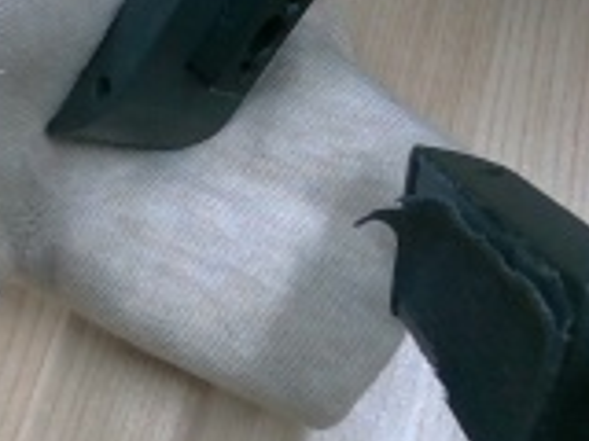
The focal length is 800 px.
Looking through the camera, the beige sock at [185, 237] is about 0.110 m away.
When the spot at [219, 343] and the spot at [579, 60] are compared by camera distance, the farther is the spot at [579, 60].
The spot at [314, 251] lies at roughly 0.109 m from the camera.
Straight-line distance, the spot at [219, 343] to the beige sock at [185, 237]: 0.015 m.
From the look of it, the spot at [458, 90] is 0.153 m from the camera.
